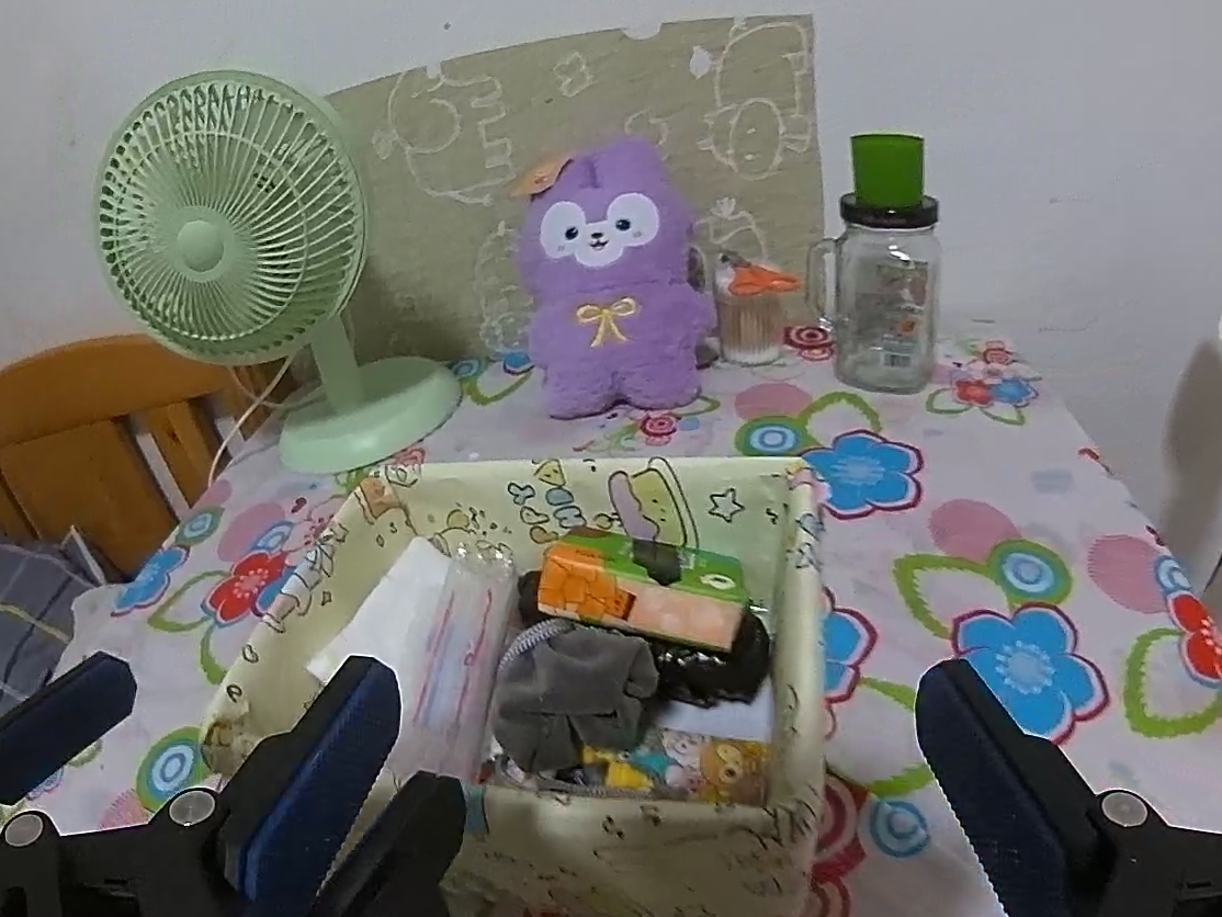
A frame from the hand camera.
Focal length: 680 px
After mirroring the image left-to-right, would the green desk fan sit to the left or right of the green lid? right
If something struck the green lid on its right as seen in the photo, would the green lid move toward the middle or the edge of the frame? the middle
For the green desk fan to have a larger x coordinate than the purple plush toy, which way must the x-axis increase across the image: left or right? left
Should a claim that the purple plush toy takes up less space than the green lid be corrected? yes
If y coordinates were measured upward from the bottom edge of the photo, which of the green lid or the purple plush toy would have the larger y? the green lid
